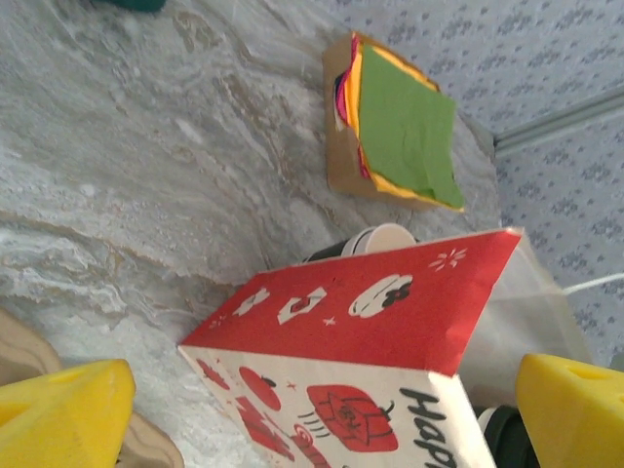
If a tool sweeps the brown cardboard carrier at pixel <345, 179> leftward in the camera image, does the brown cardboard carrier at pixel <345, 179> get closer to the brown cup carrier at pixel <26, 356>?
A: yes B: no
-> A
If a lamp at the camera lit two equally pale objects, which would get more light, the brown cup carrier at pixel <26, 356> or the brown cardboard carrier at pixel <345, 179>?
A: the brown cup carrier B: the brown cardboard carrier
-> A
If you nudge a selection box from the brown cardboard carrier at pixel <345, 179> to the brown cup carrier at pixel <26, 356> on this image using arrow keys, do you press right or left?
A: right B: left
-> B
